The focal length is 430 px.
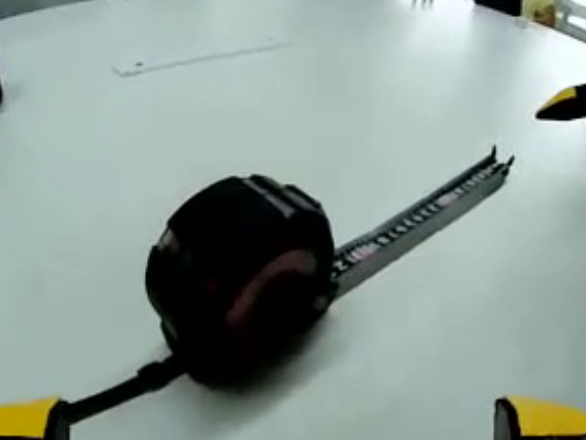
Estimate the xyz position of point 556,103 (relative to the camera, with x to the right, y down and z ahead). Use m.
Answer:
(0.229, -0.100, 0.318)

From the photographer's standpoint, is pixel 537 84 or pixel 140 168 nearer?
pixel 140 168

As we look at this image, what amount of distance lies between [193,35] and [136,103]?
0.953 feet

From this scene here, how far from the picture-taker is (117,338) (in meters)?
0.212

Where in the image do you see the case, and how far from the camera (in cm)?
(242, 273), 15.8 cm

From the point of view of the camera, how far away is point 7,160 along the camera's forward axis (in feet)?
1.084

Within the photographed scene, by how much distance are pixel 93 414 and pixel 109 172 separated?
0.688ft

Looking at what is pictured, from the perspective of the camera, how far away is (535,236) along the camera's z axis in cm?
31.8

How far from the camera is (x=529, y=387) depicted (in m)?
0.207

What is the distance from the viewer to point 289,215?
16.7 centimetres

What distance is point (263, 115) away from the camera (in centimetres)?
43.6

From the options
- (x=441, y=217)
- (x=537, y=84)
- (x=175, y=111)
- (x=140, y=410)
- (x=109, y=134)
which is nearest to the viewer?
(x=140, y=410)

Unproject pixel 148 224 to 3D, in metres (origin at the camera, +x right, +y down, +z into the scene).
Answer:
(-0.099, 0.003, 0.287)

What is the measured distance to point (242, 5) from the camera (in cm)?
89.8

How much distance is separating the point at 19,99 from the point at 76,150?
178 mm

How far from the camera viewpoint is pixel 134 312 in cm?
22.9

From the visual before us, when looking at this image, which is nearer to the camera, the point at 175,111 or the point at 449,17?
the point at 175,111

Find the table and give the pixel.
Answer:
(328, 86)

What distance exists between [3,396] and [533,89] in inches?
32.71
